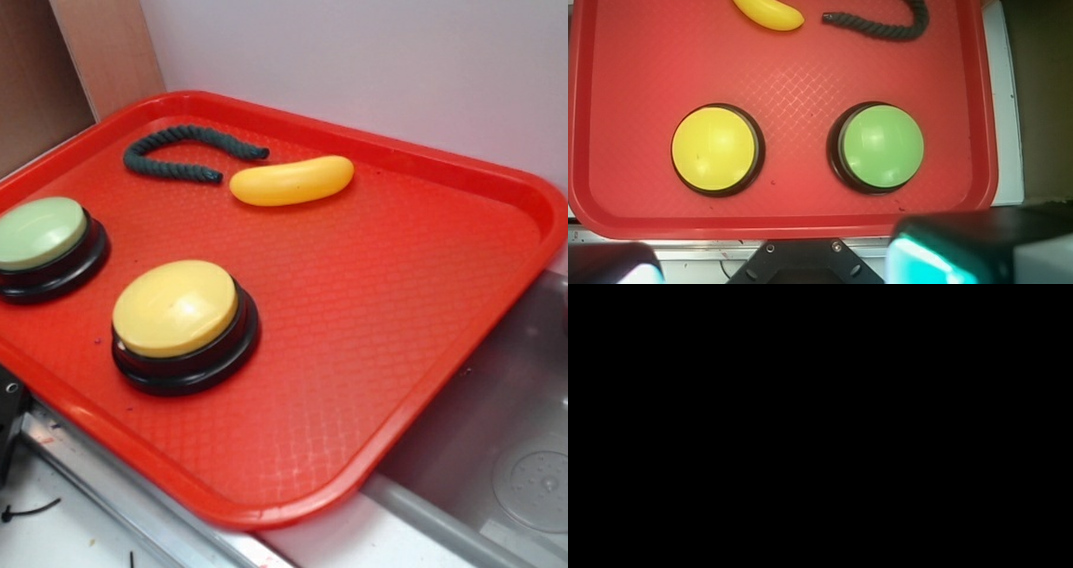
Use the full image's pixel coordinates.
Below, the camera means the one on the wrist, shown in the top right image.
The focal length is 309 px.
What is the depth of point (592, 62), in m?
0.32
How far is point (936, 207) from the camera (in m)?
0.30
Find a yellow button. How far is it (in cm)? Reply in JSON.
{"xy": [718, 150], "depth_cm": 26.9}
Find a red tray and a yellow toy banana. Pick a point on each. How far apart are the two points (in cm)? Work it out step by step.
Red tray: pixel (775, 212), depth ≈ 30.0 cm
Yellow toy banana: pixel (764, 7), depth ≈ 29.5 cm
Gap across the image ≈ 20.1 cm
Depth gap = 30.0 - 29.5 = 0.5 cm
Total distance = √(gap across the image² + depth gap²) = √(20.1² + 0.5²) = 20.1 cm
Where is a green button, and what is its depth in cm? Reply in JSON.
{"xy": [877, 148], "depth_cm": 26.8}
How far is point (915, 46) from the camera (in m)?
0.31
